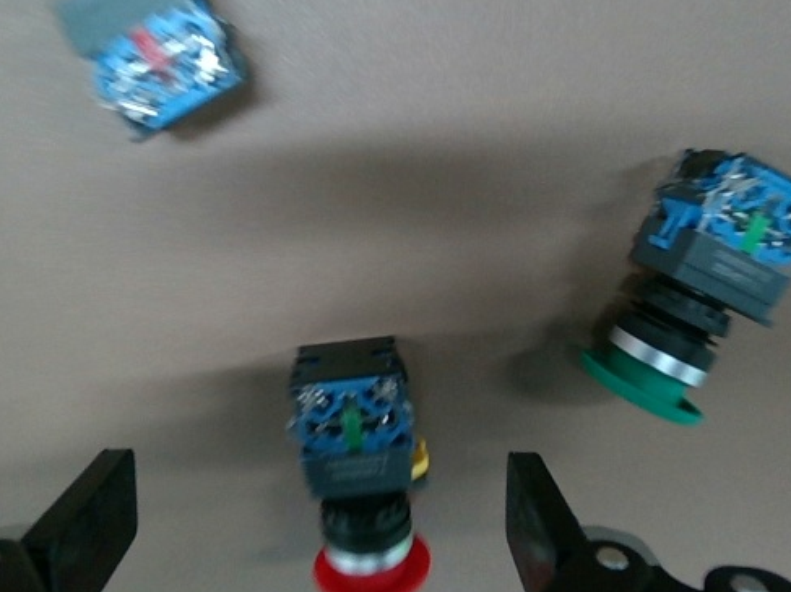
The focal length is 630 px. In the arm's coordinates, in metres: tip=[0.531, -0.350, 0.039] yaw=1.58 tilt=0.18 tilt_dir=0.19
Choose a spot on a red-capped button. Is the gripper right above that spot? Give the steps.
Red-capped button: pixel (359, 456)
Spot straight below the gripper: (325, 414)
Offset right in the image ≈ 0.010 m
Offset up in the image ≈ -0.013 m
Image right, in the arm's axes = (cos(yaw), sin(yaw)) = (cos(1.58), sin(1.58)) = (-0.009, 1.000)
Image up, in the arm's axes = (-sin(yaw), cos(yaw)) = (-1.000, -0.009)
Move = offset right × image right + offset up × image up = 0.010 × (-0.009, 1.000) + (-0.013) × (-1.000, -0.009) = (0.013, 0.010) m
New position = tip + move = (0.531, -0.350) + (0.013, 0.010) = (0.544, -0.340) m
Length of the move = √(0.013² + 0.010²) = 0.016 m
Lined up (within 0.02 m)? 0.016 < 0.02, so yes
